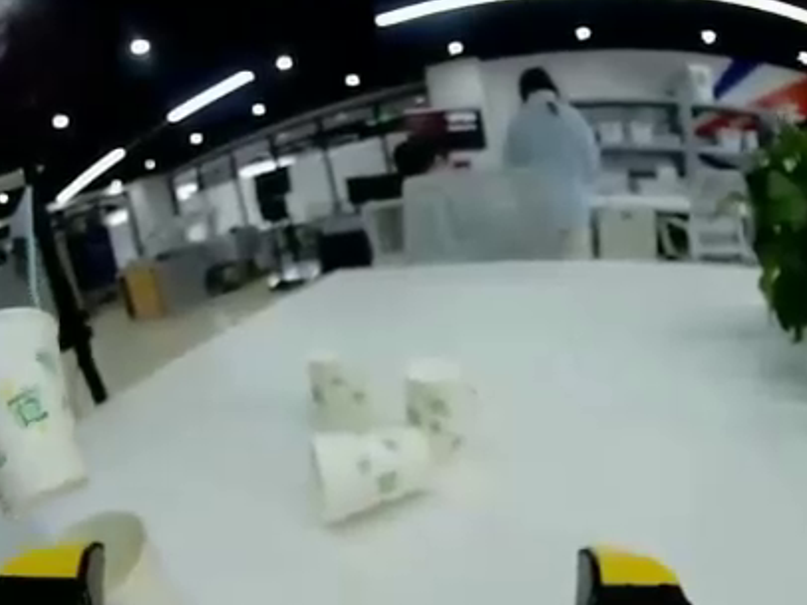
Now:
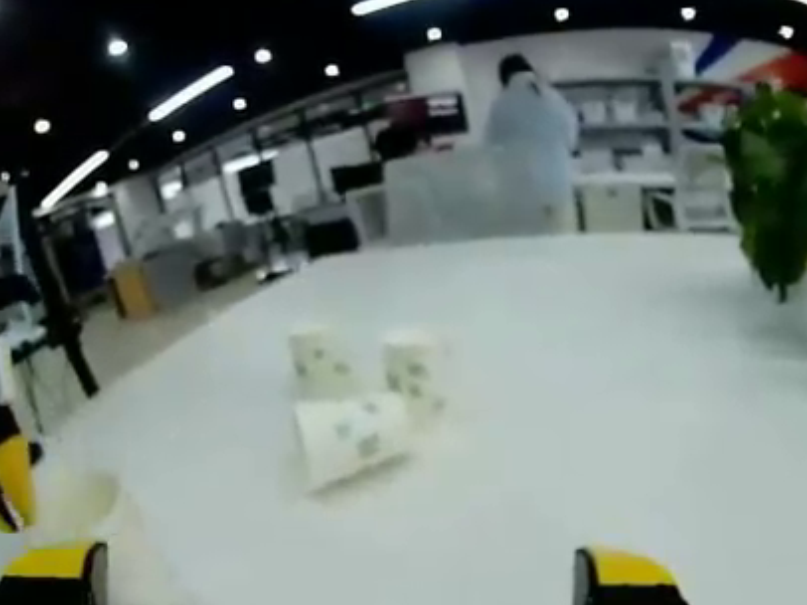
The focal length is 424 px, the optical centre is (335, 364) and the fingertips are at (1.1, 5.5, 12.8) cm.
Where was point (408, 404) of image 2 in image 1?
[428, 441]
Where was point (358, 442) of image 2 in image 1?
[378, 478]
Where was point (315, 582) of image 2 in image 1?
out of view
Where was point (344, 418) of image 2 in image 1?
[364, 453]
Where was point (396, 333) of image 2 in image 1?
[417, 366]
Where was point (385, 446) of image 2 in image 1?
[404, 482]
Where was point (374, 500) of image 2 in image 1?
[391, 535]
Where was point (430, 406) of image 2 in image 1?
[450, 443]
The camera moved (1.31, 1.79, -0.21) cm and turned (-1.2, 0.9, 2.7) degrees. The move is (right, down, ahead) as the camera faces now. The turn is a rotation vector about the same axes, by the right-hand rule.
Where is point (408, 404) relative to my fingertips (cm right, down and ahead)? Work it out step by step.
In image 1: (428, 441)
Lens distortion: small
Corrected for the turn = (428, 441) rotated by (1.2, -0.9, -2.7) degrees = (424, 427)
Disparity in y = 427 − 404 = 23 px
Pixels from centre = 427 − 364 = 63 px
Depth = (focal length × move down − pixels from centre × move ahead) ÷ disparity = (424 × 1.79 − 63 × (-0.21)) ÷ 23 = (758.96 − (-13.23)) ÷ 23 = 772.19 ÷ 23 = 33.6 cm
Right of the camera = (x − centre x) × depth ÷ focal length = (408 − 335) × 33.6 ÷ 424 = 5.8 cm
Down from the camera = (y − centre y) × depth ÷ focal length = (404 − 364) × 33.6 ÷ 424 = 3.2 cm
From the fingertips = (right, down, depth) − fingertips = (5.8, 3.2, 33.6) − (1.1, 5.5, 12.8) = (4.7, -2.3, 20.8) cm
Is that point where the fingertips would close? no
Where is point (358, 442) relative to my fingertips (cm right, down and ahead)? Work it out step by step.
In image 1: (378, 478)
Lens distortion: too large to triangulate
Depth by eye ≈ 30.0 cm
Right of the camera = (x − centre x) × depth ÷ focal length = (358 − 335) × 30.0 ÷ 424 = 1.6 cm
Down from the camera = (y − centre y) × depth ÷ focal length = (442 − 364) × 30.0 ÷ 424 = 5.5 cm
From the fingertips = (right, down, depth) − fingertips = (1.6, 5.5, 30.0) − (1.1, 5.5, 12.8) = (0.5, 0.0, 17.2) cm
Is that point where the fingertips would close? no
